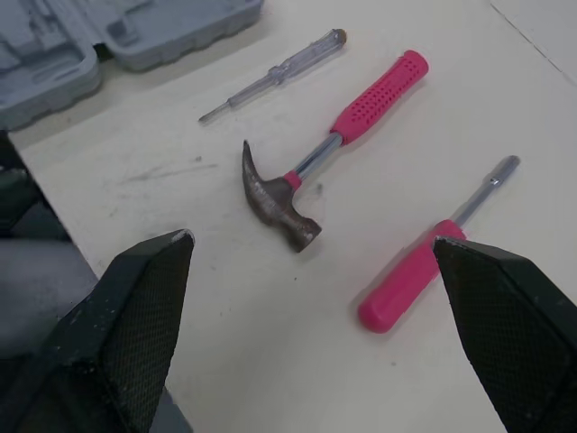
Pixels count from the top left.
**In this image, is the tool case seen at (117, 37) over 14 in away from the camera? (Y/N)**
N

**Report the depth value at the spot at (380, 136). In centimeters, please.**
24.6

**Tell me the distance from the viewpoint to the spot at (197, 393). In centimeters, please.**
17.8

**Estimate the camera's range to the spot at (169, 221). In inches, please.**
8.1

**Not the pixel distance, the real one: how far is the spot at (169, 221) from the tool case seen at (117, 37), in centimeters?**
13.2

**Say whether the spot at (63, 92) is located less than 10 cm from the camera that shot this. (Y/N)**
N

